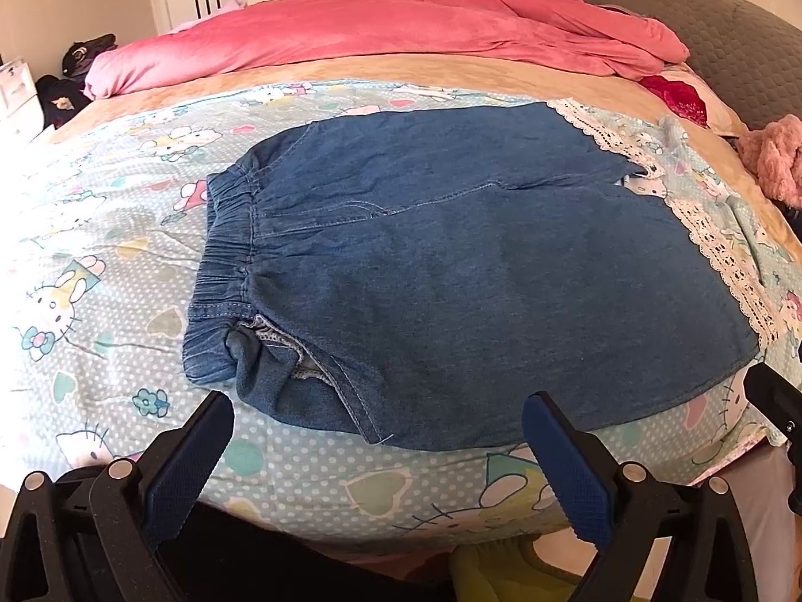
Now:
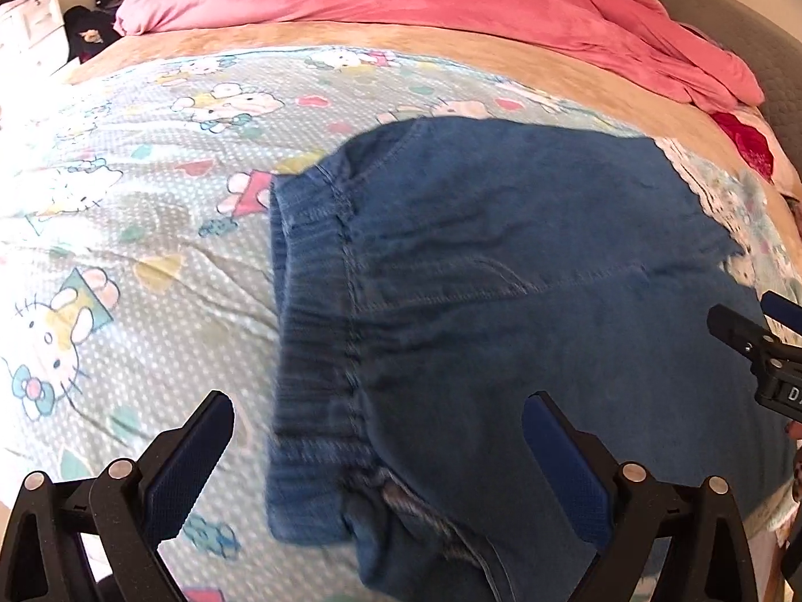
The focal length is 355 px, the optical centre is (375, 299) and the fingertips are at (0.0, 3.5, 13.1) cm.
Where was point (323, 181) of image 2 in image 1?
[239, 173]
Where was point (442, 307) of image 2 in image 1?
[315, 230]
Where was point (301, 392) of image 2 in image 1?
[211, 281]
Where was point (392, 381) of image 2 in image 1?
[272, 271]
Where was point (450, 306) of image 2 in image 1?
[321, 229]
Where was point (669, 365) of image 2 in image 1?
[532, 249]
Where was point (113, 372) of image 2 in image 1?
[98, 313]
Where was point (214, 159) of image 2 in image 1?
[171, 178]
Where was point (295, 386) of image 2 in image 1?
[207, 278]
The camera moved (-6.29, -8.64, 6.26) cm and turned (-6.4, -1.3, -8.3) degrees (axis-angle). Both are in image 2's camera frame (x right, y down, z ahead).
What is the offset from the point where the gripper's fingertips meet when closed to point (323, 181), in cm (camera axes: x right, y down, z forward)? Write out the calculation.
In image 1: (239, 173)
Lens distortion: too large to triangulate
Depth ≈ 21.1 cm
Right of the camera ≈ -3.2 cm
Down from the camera ≈ -7.3 cm
Offset = (right, down, depth) − fingertips = (-3.2, -7.3, 21.1) − (0.0, 3.5, 13.1) = (-3.2, -10.8, 8.0) cm
Between the fingers? no
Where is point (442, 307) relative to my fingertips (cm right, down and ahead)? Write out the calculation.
In image 1: (315, 230)
Lens distortion: small
Without the rotation = (315, 230) rotated by (6.4, 1.3, 8.3) degrees = (335, 181)
Parallax in y = 181 − 307 = -126 px
Pixels from centre = 181 − 299 = -118 px
Depth = (focal length × move down − pixels from centre × move ahead) / parallax = (355 × (-8.64) − (-118) × 6.26) / (-126) = (-3067.2 − (-738.68)) / (-126) = -2328.52 / (-126) = 18.5 cm
Right of the camera = (x − centre x) × depth / focal length = (442 − 375) × 18.5 / 355 = 3.5 cm
Down from the camera = (y − centre y) × depth / focal length = (307 − 299) × 18.5 / 355 = 0.4 cm
Offset = (right, down, depth) − fingertips = (3.5, 0.4, 18.5) − (0.0, 3.5, 13.1) = (3.5, -3.1, 5.4) cm
Between the fingers? no
